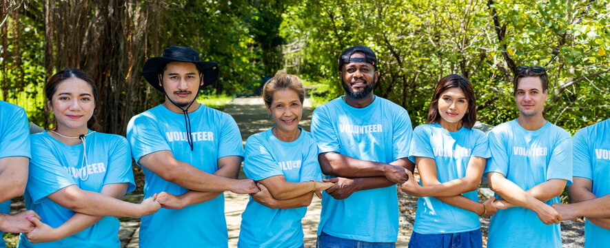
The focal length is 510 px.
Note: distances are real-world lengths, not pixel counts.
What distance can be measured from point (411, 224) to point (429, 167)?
125 inches

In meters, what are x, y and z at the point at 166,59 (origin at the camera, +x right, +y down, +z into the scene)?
(-0.86, -0.40, 3.16)

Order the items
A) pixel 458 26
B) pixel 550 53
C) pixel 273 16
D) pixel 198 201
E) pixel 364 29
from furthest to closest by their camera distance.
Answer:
pixel 273 16, pixel 364 29, pixel 458 26, pixel 550 53, pixel 198 201

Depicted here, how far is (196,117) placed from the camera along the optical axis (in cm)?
321

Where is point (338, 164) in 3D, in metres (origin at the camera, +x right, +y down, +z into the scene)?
(0.22, 0.26, 3.32)

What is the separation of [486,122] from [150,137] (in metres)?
8.81

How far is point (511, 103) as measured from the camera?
6.96m

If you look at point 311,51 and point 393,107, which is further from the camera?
point 311,51

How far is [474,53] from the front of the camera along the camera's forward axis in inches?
301

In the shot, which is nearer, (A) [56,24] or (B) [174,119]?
(B) [174,119]

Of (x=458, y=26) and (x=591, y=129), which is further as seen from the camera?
(x=458, y=26)

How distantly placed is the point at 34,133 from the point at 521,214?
2.95m

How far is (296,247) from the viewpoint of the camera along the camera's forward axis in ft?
10.3

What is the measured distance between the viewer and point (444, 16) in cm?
828

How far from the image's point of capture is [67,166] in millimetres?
2775

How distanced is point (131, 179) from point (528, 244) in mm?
2467

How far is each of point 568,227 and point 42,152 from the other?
5.70 m

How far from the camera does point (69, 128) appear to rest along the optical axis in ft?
9.37

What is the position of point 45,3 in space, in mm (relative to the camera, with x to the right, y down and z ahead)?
(-3002, -1393, 5910)

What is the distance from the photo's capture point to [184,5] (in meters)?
9.09

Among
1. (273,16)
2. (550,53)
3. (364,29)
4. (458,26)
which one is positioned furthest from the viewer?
(273,16)

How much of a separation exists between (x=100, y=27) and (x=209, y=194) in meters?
4.87

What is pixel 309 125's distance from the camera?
1449 centimetres
